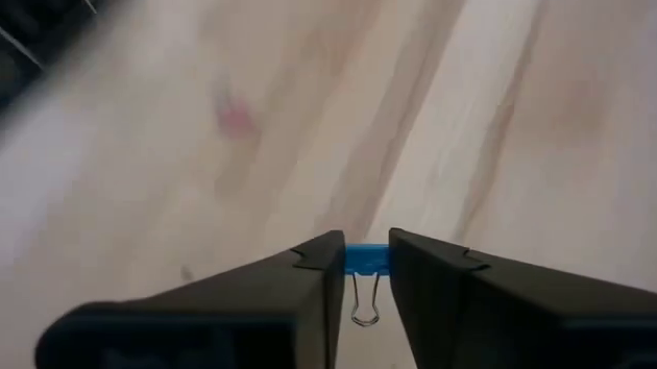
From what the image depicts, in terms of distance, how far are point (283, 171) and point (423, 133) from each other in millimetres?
72

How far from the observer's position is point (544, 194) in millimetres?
159

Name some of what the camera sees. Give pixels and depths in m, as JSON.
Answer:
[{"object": "small blue clip", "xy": [363, 259], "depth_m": 0.099}]

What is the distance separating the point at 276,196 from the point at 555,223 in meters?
0.131

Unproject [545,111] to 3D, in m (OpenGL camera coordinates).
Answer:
(0.113, 0.038, -0.173)

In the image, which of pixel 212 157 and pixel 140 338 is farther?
pixel 212 157

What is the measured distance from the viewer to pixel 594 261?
150 mm

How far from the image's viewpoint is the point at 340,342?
0.138 meters

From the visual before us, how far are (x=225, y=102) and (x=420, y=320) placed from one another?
140 millimetres

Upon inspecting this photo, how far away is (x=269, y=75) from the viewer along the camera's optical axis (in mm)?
177

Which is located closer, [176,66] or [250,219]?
[250,219]

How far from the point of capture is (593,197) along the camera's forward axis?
15.9 centimetres

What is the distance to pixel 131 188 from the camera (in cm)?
15.7

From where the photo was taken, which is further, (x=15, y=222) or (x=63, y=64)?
(x=63, y=64)

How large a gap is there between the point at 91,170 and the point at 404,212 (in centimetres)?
14.9

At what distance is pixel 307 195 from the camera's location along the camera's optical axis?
157 millimetres

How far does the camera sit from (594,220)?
0.511 ft

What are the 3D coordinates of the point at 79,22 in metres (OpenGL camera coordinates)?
(-0.130, 0.085, -0.176)
